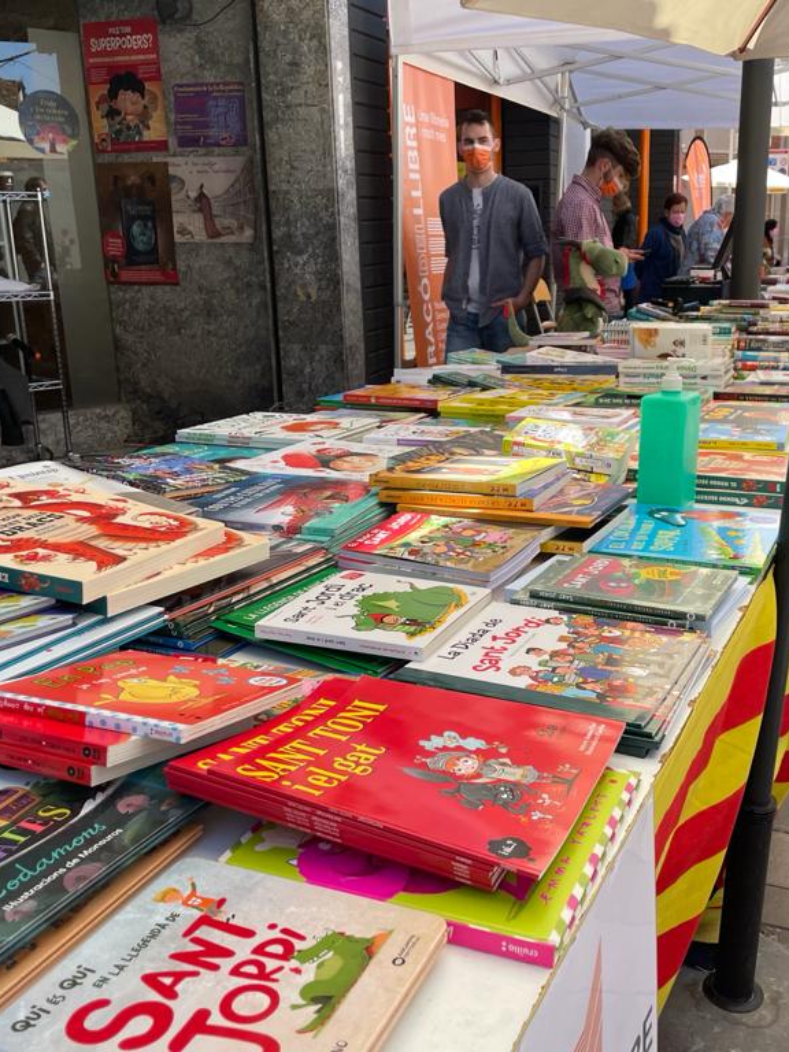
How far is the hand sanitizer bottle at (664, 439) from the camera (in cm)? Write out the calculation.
Opposite edges: (673, 368), (664, 510)
Real span ≈ 28.4 cm
Span in pixels = √((673 - 664)² + (510 - 368)²) = 142 px
Focal length ≈ 990 px
Distance from the camera = focal length × real span / span in pixels = 990 × 28.4 / 142 = 198.0 cm
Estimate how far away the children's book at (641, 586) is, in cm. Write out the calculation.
Opposite edges: (531, 577), (727, 599)
Real span ≈ 30.7 cm
Span in pixels = √((727 - 531)² + (599 - 577)²) = 197 px
Distance from the camera = focal length × real span / span in pixels = 990 × 30.7 / 197 = 154.3 cm
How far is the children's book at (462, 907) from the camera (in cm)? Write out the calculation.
Opposite edges: (223, 858), (639, 792)
Real span ≈ 37.8 cm
Span in pixels = √((639 - 223)² + (858 - 792)²) = 421 px
Distance from the camera = focal length × real span / span in pixels = 990 × 37.8 / 421 = 88.9 cm
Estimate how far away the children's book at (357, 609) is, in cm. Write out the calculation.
Opposite edges: (254, 635), (490, 592)
Real span ≈ 33.5 cm
Span in pixels = √((490 - 254)² + (635 - 592)²) = 240 px
Distance from the camera = focal length × real span / span in pixels = 990 × 33.5 / 240 = 138.2 cm
